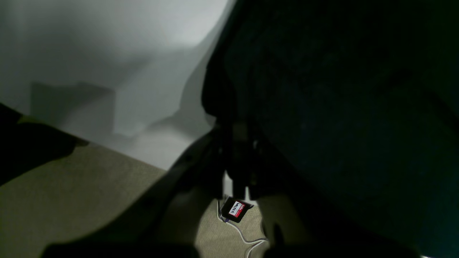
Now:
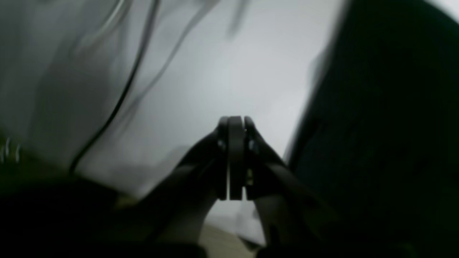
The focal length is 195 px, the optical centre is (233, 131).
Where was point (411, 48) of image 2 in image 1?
out of view
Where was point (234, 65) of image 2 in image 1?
out of view
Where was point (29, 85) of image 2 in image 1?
out of view
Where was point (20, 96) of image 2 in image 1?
out of view
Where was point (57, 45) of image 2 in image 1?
out of view
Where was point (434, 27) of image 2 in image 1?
out of view
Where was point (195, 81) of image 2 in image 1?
out of view
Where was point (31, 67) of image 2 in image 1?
out of view
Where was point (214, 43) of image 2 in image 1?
out of view
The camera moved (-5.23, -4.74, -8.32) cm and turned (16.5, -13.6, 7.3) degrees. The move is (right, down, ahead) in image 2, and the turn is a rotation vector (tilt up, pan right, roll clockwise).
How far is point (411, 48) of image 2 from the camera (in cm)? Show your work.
Match in image 1: out of view, so can't triangulate
Estimated depth ≈ 22.4 cm
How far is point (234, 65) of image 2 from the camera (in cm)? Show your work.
Match in image 1: out of view, so can't triangulate
Estimated depth ≈ 23.6 cm
